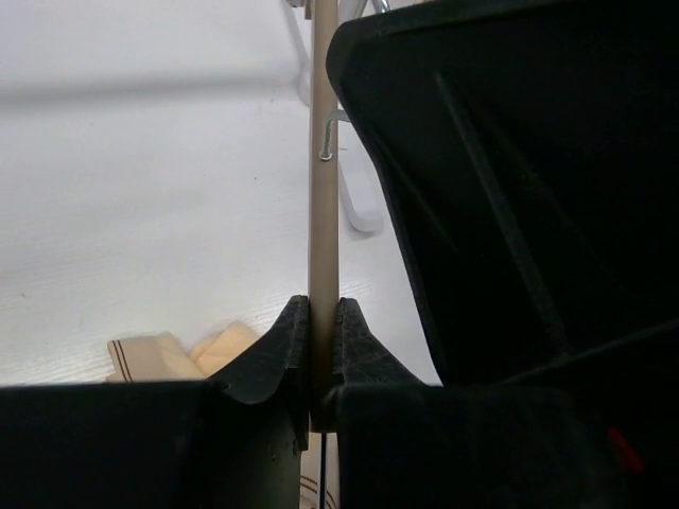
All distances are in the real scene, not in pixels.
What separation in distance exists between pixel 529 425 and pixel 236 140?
1.459 ft

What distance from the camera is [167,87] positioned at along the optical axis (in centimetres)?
42.6

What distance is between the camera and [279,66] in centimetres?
47.9

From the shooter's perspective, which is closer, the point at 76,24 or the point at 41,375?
the point at 41,375

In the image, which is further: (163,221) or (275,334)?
(163,221)

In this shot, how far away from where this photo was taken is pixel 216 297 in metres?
0.384

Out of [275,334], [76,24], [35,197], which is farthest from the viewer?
[76,24]

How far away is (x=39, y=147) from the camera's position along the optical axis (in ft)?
1.212

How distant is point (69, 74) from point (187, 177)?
0.488 feet

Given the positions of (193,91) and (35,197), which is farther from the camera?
(193,91)

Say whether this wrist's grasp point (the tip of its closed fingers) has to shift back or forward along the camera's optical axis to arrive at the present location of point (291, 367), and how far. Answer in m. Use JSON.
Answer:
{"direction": "back", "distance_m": 0.065}

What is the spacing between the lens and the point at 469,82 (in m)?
0.061

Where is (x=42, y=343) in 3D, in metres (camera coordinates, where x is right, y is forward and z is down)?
(-0.241, 0.330, 0.066)

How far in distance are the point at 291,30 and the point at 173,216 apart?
10.83 inches

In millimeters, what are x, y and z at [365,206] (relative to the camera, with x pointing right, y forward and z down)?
(24, 443, -58)

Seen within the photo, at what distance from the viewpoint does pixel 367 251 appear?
0.449 meters

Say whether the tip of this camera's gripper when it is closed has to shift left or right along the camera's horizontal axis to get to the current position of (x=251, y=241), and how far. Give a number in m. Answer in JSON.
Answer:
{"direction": "left", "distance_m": 0.084}

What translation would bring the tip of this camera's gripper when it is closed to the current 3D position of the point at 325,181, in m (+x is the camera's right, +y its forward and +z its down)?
(0.000, -0.008, -0.043)

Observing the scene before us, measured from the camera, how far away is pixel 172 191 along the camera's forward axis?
398mm

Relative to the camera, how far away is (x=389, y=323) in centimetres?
43.4

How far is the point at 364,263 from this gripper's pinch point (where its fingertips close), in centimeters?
29.6

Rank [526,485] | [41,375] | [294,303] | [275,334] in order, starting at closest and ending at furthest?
[526,485] → [275,334] → [294,303] → [41,375]

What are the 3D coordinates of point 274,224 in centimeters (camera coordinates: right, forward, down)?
(-7.0, 42.3, -3.7)

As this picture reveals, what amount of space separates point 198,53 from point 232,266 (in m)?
0.243

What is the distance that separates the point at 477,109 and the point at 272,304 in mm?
355

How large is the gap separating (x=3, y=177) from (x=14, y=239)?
2.24 inches

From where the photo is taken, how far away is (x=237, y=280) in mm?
395
